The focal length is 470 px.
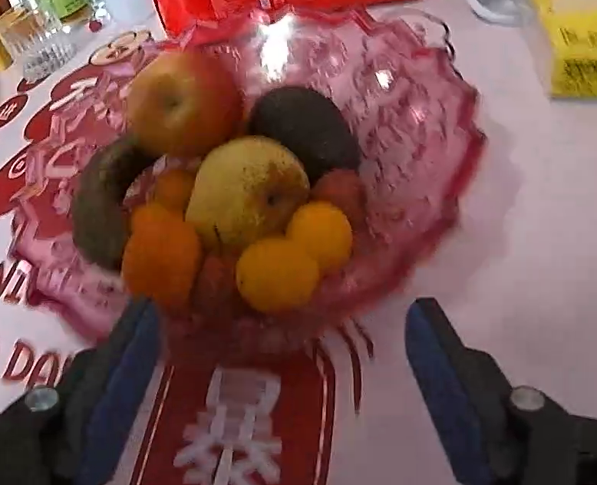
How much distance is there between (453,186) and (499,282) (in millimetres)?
75

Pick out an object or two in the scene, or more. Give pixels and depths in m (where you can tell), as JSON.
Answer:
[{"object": "yellow pear", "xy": [246, 192], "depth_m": 0.222}, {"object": "pink glass fruit bowl", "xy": [404, 84]}, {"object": "brownish fruit", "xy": [100, 203], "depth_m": 0.245}, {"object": "red-yellow apple", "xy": [183, 101], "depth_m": 0.245}, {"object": "dark avocado", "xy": [304, 123], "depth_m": 0.262}]

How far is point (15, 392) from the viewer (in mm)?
250

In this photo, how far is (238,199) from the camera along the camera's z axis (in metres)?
0.220

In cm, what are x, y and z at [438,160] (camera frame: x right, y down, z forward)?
(7.1, -4.0, 22.7)

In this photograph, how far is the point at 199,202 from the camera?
22.7 cm

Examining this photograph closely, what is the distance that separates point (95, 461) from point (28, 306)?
264 millimetres

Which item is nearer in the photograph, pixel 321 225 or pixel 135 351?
pixel 135 351

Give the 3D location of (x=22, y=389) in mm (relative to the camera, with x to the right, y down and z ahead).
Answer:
(-172, 99, 250)

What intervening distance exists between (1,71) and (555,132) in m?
0.678

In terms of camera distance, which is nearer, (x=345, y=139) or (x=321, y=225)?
(x=321, y=225)

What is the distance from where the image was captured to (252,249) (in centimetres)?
20.1

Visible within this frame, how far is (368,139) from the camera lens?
0.290 meters

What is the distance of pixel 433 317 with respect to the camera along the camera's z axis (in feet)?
0.338

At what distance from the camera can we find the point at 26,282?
0.301 m

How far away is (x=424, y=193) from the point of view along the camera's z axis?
0.221m

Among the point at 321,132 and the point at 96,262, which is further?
the point at 321,132

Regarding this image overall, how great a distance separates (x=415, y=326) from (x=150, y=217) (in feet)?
0.492
